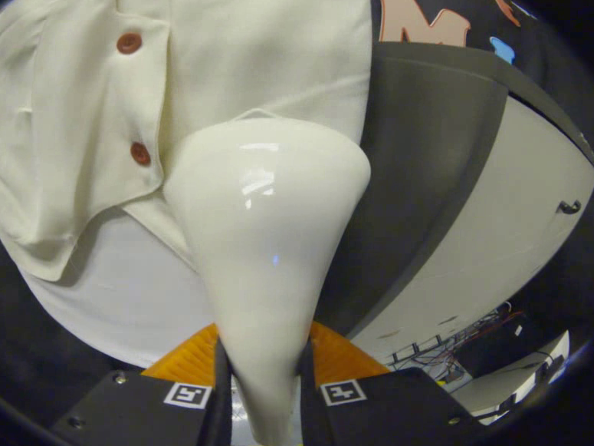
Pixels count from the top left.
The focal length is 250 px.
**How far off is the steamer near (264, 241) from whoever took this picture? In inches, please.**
About 4.0in

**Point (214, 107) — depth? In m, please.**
About 0.097m

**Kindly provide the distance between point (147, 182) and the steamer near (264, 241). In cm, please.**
About 7.1cm

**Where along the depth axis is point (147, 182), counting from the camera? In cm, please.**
About 10.9cm

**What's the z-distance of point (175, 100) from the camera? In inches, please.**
About 3.5in

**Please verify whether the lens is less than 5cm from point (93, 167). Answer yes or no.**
No

